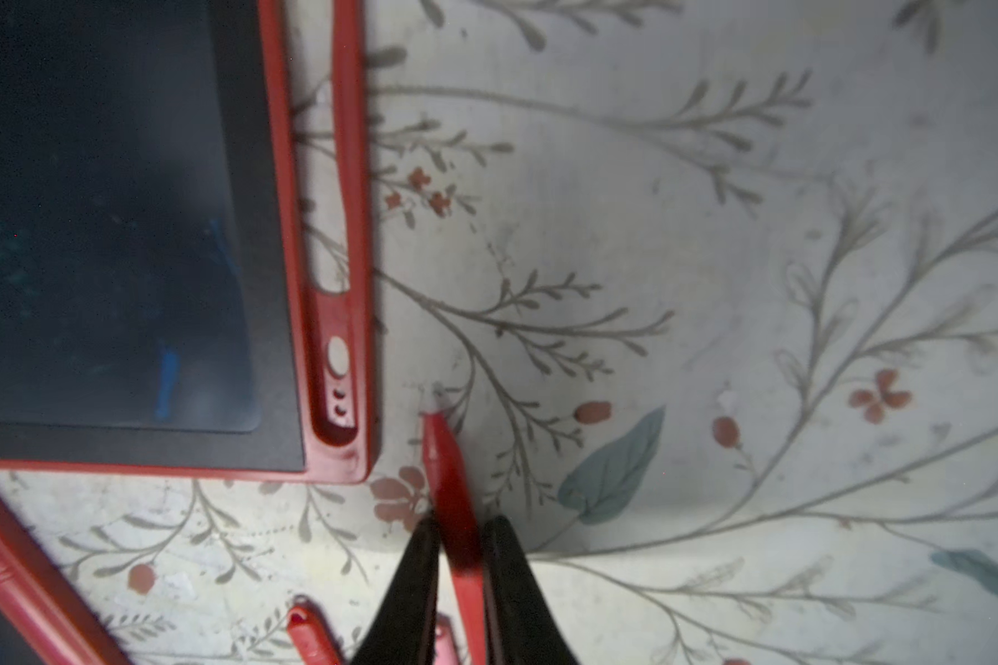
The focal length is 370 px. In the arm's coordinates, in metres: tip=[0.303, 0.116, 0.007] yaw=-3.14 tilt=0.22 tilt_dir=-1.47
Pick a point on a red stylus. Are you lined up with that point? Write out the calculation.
Red stylus: at (445, 467)
Spot straight below the gripper: (470, 538)
Gap right in the picture ≈ -0.006 m
Gap up in the picture ≈ 0.020 m
Picture right, in the arm's axes = (cos(yaw), sin(yaw)) = (cos(-3.14), sin(-3.14)) = (-1.000, -0.002)
Picture up, in the arm's axes = (-sin(yaw), cos(yaw)) = (0.002, -1.000)
Move = gap right × picture right + gap up × picture up = -0.006 × (-1.000, -0.002) + 0.020 × (0.002, -1.000) = (0.006, -0.020) m
Target = tip + move = (0.303, 0.116) + (0.006, -0.020) = (0.309, 0.096) m
Length of the move = √(0.006² + (-0.020)²) = 0.021 m
Lined up (within 0.02 m)? 0.021 ≥ 0.02, so no
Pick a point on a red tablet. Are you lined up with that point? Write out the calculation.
Red tablet: at (146, 324)
Spot straight below the gripper: (470, 538)
Gap right in the picture ≈ -0.070 m
Gap up in the picture ≈ 0.052 m
Picture right, in the arm's axes = (cos(yaw), sin(yaw)) = (cos(-3.14), sin(-3.14)) = (-1.000, -0.002)
Picture up, in the arm's axes = (-sin(yaw), cos(yaw)) = (0.002, -1.000)
Move = gap right × picture right + gap up × picture up = -0.070 × (-1.000, -0.002) + 0.052 × (0.002, -1.000) = (0.070, -0.052) m
Target = tip + move = (0.303, 0.116) + (0.070, -0.052) = (0.373, 0.064) m
Length of the move = √(0.070² + (-0.052)²) = 0.087 m
Lined up (within 0.02 m)? 0.087 ≥ 0.02, so no
